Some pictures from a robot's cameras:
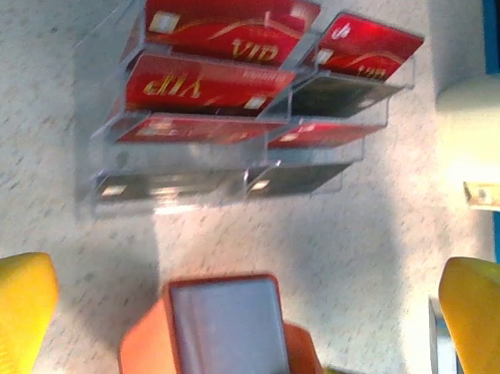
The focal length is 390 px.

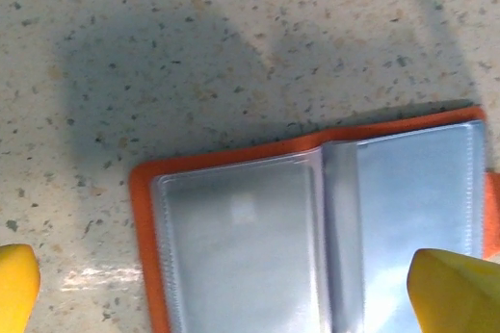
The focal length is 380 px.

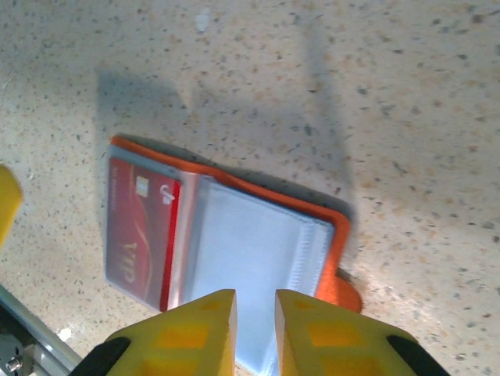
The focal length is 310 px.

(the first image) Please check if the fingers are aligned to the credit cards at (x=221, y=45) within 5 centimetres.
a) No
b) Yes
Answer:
b)
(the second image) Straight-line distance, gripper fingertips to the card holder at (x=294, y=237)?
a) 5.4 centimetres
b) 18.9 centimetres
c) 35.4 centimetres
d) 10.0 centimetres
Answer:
a)
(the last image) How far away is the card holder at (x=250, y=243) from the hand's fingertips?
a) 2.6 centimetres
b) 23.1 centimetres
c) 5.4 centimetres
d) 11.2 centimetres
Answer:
c)
